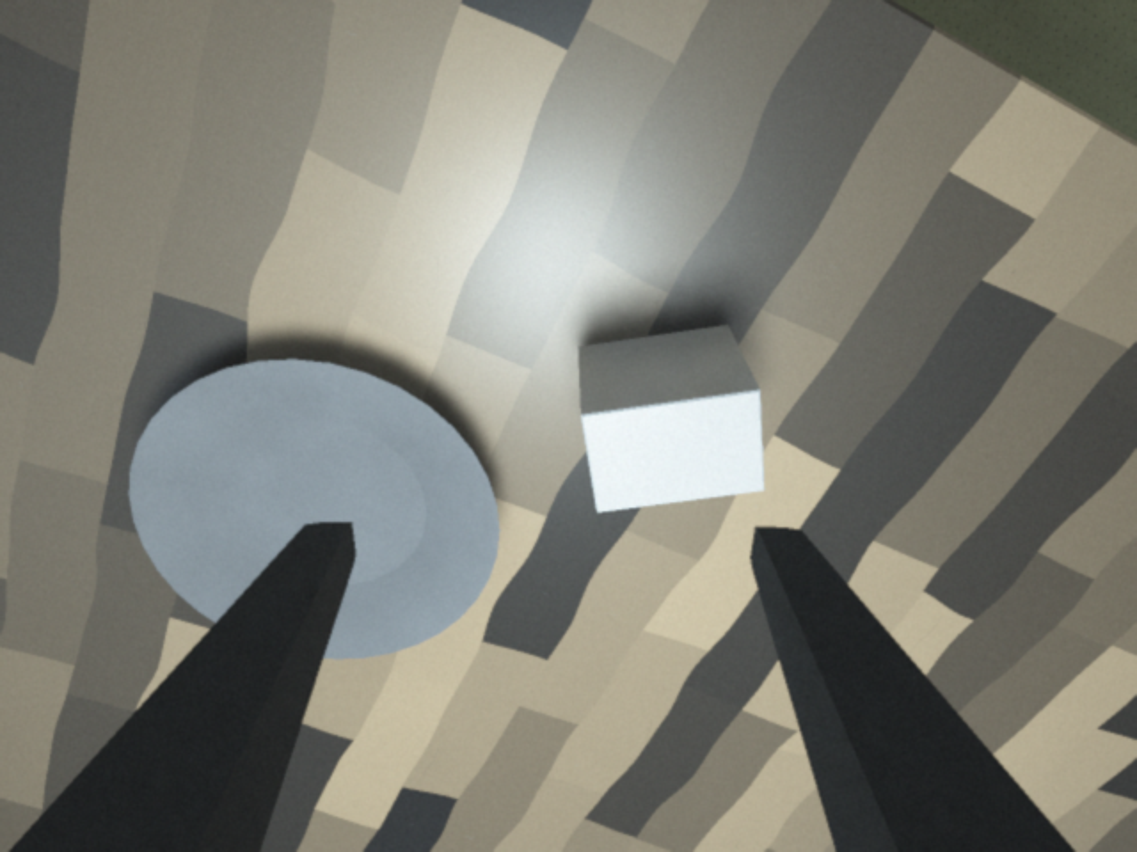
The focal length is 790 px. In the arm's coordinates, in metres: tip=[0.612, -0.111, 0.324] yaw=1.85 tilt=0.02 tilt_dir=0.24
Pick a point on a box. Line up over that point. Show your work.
Box: at (670, 419)
Where the gripper would land: (559, 167)
Error right in the image ≈ 0.046 m
Error up in the image ≈ -0.085 m
Image right, in the arm's axes = (cos(yaw), sin(yaw)) = (cos(1.85), sin(1.85)) = (-0.276, 0.961)
Image up, in the arm's axes = (-sin(yaw), cos(yaw)) = (-0.961, -0.276)
Move = error right × image right + error up × image up = 0.046 × (-0.276, 0.961) + (-0.085) × (-0.961, -0.276) = (0.069, 0.068) m
New position = tip + move = (0.612, -0.111) + (0.069, 0.068) = (0.681, -0.043) m
Length of the move = √(0.069² + 0.068²) = 0.097 m
Lined up before moving (within 0.02 m)? 0.097 ≥ 0.02, so no
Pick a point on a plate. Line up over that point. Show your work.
Plate: at (310, 467)
Where the gripper would land: (559, 167)
Error right in the image ≈ -0.126 m
Error up in the image ≈ -0.152 m
Image right, in the arm's axes = (cos(yaw), sin(yaw)) = (cos(1.85), sin(1.85)) = (-0.276, 0.961)
Image up, in the arm's axes = (-sin(yaw), cos(yaw)) = (-0.961, -0.276)
Move = error right × image right + error up × image up = -0.126 × (-0.276, 0.961) + (-0.152) × (-0.961, -0.276) = (0.181, -0.079) m
New position = tip + move = (0.612, -0.111) + (0.181, -0.079) = (0.793, -0.190) m
Length of the move = √(0.181² + (-0.079)²) = 0.197 m
Lined up before moving (within 0.02 m)? 0.197 ≥ 0.02, so no
